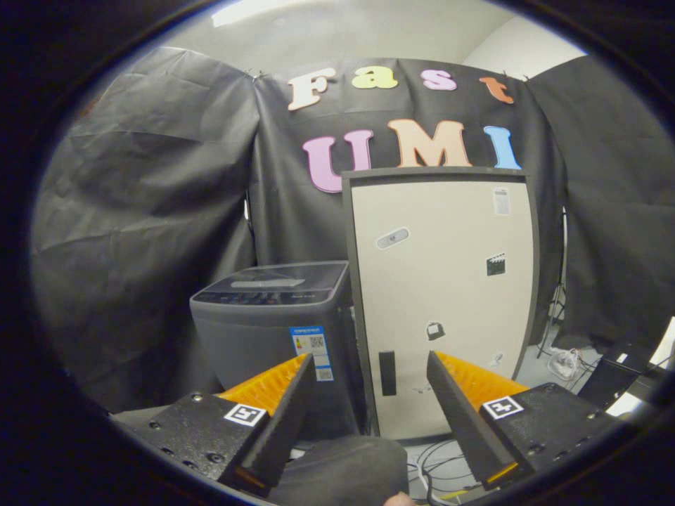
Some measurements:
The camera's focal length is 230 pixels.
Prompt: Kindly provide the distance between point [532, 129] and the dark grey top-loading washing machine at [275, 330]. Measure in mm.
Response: Approx. 1356 mm.

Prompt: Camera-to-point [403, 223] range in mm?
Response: Approx. 254 mm.

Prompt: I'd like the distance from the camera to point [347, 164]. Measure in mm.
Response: Approx. 787 mm.

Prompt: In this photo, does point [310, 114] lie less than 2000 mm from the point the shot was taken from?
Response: Yes.

